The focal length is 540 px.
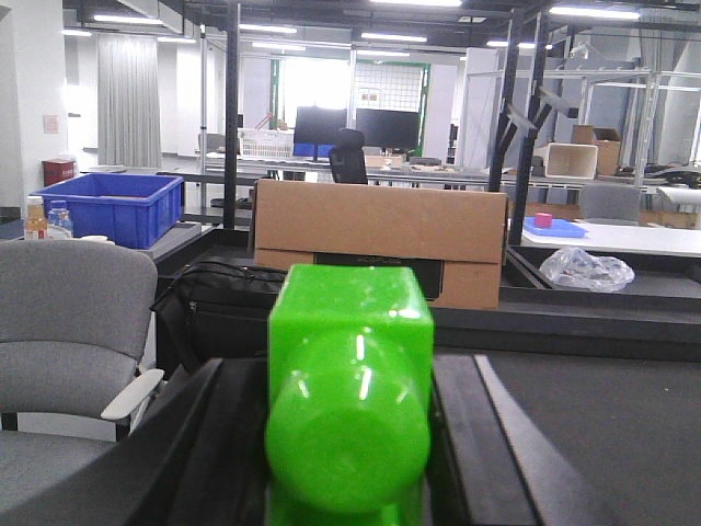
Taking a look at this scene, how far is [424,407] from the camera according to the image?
0.085m

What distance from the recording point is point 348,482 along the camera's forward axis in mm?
81

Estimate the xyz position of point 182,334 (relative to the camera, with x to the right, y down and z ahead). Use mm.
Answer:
(-236, 144, 814)

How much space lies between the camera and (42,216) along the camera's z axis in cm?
142.5

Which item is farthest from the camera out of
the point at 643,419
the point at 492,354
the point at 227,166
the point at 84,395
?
the point at 227,166

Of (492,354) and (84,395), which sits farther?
(84,395)

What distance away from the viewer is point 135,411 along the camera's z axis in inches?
40.99

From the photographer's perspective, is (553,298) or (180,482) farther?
(553,298)

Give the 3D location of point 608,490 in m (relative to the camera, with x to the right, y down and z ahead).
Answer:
(0.313, 0.293, 0.635)

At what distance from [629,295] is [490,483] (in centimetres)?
136.7

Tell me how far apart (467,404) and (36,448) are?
1.325 m

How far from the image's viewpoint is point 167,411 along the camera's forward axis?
88 mm

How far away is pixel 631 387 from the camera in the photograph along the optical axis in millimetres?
885

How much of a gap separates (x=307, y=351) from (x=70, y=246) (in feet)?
4.319

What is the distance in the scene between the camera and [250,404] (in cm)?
9.1

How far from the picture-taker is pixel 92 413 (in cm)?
121.1

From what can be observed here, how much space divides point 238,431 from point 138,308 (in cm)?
122.5

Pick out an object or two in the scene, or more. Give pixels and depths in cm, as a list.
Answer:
- grey office chair [71, 330]: 123.8 cm
- glossy green block [348, 396]: 8.0 cm
- blue bin [107, 207]: 152.1 cm
